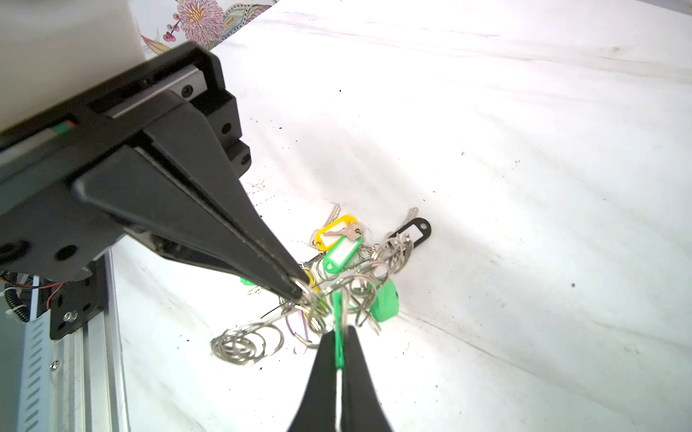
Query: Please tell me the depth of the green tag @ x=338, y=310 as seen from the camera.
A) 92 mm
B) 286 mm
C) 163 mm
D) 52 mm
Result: A
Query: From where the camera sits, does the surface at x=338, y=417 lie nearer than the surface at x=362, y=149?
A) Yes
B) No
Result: A
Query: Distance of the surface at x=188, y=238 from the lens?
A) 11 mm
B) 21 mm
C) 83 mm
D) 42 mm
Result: C
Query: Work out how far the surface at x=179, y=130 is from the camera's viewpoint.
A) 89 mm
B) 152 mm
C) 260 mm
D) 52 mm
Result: A
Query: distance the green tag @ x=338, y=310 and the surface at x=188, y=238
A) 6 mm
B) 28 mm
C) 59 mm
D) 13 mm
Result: C
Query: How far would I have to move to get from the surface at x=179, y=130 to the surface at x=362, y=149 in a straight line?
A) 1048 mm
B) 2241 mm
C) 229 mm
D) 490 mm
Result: C
